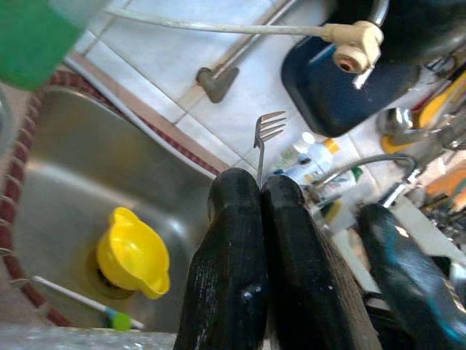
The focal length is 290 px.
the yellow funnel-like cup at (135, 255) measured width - 11 cm
